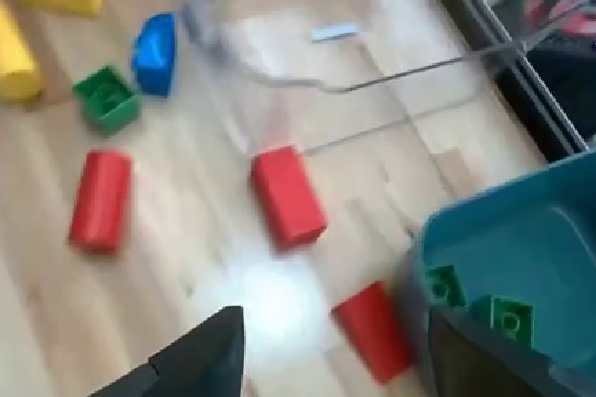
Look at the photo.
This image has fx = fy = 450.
Question: Would you disagree or agree that, from the camera's view, the yellow cylinder near x=6, y=59 is not on the gripper's right?
Answer: Agree.

Question: Shifting the gripper to the camera's right: is that moving closer to the yellow cylinder near x=6, y=59?
Answer: No.

